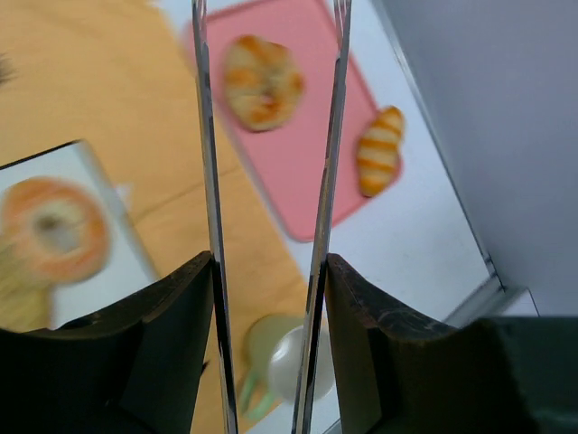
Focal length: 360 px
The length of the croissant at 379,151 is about 12.8 centimeters.
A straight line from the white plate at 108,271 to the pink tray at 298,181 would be 25.0 centimeters long.
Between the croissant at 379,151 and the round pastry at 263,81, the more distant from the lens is the croissant.
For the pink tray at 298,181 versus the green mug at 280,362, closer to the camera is the green mug.
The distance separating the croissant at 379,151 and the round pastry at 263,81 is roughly 18.2 centimeters.
